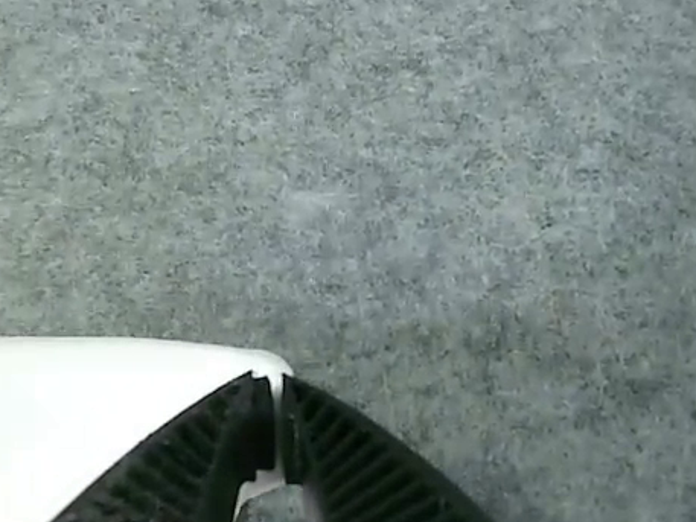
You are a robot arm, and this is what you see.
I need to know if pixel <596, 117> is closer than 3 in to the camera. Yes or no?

No

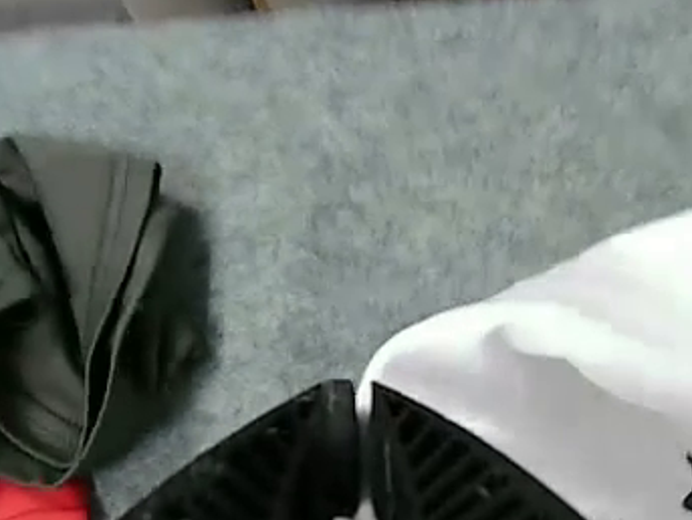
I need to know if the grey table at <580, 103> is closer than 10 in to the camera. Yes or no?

No

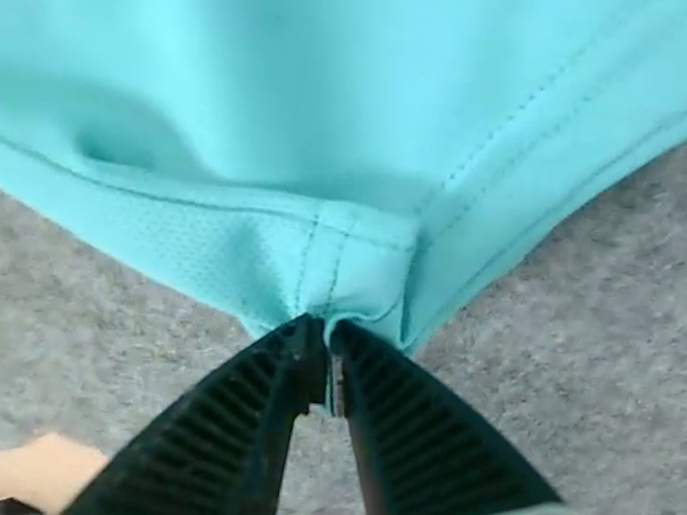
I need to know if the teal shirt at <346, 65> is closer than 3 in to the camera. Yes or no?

No

